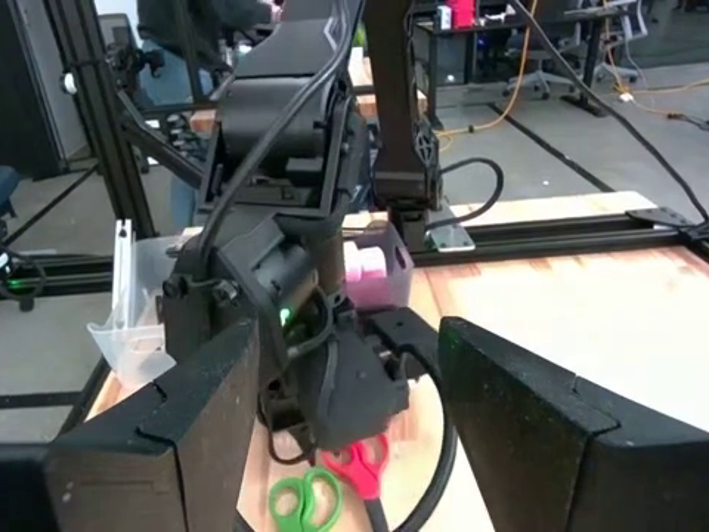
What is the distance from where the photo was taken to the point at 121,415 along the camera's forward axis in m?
0.061

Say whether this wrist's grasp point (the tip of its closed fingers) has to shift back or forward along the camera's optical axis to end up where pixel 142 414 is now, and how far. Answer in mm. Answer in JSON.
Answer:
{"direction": "back", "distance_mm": 48}

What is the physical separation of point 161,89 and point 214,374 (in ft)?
6.133

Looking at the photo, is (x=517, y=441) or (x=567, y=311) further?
(x=567, y=311)

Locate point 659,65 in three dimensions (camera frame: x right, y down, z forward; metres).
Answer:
(2.901, -1.914, 4.804)

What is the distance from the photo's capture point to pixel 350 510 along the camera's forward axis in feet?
1.207

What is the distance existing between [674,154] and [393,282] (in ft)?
10.799

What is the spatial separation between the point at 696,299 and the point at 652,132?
348.2 cm

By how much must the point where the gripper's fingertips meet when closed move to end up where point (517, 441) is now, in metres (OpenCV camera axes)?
(0.024, 0.009, -0.033)

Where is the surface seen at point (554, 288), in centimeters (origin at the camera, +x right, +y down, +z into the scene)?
(24.1, 2.8, 60.6)

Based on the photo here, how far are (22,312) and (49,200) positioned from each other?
1.504 meters

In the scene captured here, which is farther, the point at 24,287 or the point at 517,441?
the point at 24,287

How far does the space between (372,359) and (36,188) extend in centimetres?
413.9

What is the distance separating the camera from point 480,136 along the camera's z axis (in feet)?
11.913

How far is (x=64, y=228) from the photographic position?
2850 millimetres

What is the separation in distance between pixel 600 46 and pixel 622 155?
59.54 inches

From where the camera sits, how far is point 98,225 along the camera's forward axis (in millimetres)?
2861

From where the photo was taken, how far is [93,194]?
3.340m

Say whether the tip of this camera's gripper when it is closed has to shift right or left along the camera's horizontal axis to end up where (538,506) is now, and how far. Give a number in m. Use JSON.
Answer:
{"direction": "right", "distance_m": 0.026}

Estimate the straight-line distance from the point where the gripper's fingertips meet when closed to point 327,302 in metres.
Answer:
0.176

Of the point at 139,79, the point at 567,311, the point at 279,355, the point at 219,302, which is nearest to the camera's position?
the point at 219,302

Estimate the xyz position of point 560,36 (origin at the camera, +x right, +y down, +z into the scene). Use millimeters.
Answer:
(1664, -1867, 4020)

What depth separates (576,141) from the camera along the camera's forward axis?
3415 millimetres

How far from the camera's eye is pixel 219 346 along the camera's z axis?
0.285 feet

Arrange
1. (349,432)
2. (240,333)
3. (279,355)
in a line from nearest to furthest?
(240,333)
(279,355)
(349,432)

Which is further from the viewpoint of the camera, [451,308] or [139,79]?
[139,79]

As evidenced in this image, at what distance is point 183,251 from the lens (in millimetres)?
207
